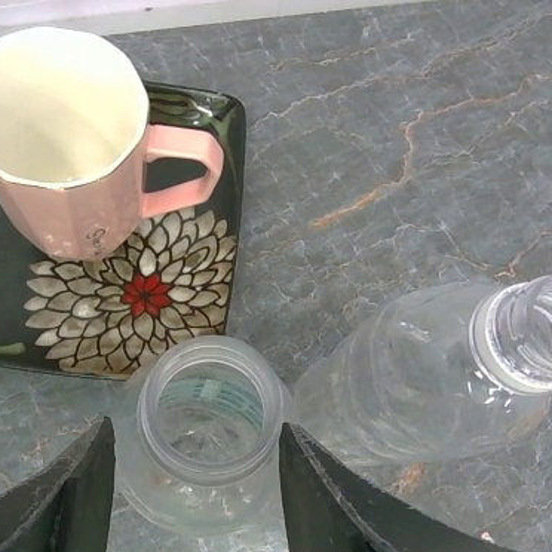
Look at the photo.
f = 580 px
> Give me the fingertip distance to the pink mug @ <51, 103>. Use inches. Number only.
8
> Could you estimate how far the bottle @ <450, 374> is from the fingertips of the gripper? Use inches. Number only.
3
